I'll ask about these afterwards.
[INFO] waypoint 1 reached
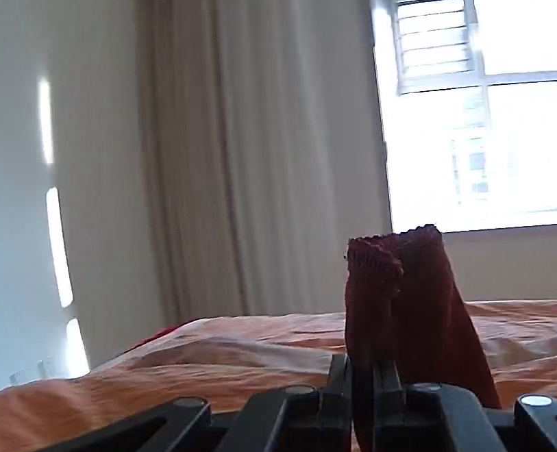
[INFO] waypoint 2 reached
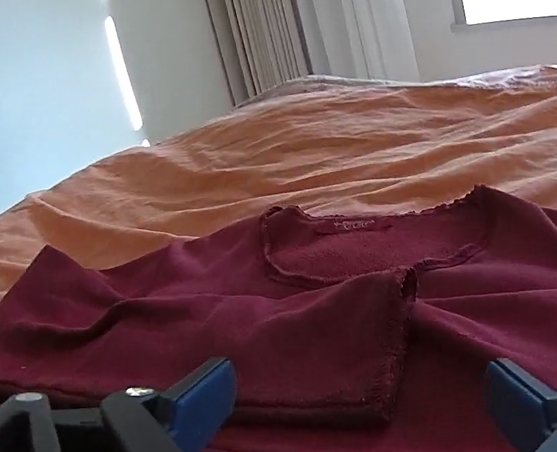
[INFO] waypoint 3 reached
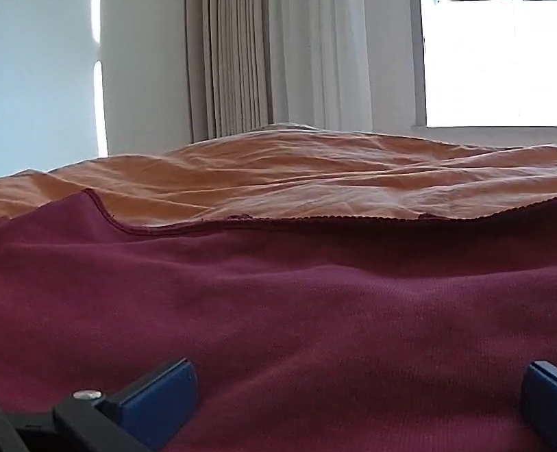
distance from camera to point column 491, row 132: 2.54 m
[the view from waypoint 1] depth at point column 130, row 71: 2.92 m
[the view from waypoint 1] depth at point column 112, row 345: 2.59 m
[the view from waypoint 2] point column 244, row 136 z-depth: 0.64 m
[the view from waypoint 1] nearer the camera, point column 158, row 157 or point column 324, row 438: point column 324, row 438
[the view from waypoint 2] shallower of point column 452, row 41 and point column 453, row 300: point column 453, row 300
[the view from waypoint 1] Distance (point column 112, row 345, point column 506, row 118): 2.73 m
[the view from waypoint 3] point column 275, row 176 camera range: 0.63 m
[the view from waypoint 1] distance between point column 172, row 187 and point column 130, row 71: 0.76 m
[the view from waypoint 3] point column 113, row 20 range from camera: 2.41 m
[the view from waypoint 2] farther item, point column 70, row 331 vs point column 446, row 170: point column 446, row 170
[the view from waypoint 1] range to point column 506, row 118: 2.99 m
